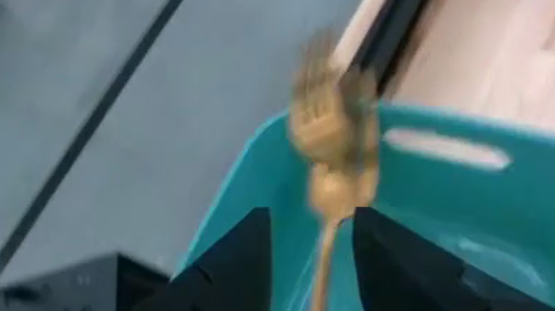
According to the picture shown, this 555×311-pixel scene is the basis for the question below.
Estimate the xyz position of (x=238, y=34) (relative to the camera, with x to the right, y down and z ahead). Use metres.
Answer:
(-0.134, -0.418, 1.569)

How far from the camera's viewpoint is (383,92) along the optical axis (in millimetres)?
272

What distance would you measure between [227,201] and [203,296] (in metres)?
0.118

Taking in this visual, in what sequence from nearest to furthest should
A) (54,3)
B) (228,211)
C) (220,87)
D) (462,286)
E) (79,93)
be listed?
(462,286), (228,211), (220,87), (79,93), (54,3)

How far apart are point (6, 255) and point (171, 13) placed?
3.434 feet

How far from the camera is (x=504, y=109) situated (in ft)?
0.792

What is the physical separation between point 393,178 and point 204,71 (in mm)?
1395

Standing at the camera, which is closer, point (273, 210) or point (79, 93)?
point (273, 210)

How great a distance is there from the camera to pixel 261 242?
0.280 ft

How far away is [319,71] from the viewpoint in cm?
18.4

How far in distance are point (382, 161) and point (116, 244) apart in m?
1.279

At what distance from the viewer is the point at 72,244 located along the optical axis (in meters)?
1.404

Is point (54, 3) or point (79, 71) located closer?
point (79, 71)

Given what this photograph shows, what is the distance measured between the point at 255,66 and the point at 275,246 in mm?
1304

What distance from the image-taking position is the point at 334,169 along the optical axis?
7.14 inches

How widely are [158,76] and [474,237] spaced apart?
1530 mm

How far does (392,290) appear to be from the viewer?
8.1 cm

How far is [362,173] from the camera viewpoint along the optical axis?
18.0cm

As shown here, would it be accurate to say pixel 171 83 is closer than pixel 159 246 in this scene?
No

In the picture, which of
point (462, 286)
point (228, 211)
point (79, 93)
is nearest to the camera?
point (462, 286)

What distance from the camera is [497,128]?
156mm

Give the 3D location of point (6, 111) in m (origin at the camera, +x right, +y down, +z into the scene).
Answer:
(-1.128, -0.182, 1.866)

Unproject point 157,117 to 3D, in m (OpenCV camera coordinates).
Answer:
(-0.404, -0.128, 1.524)
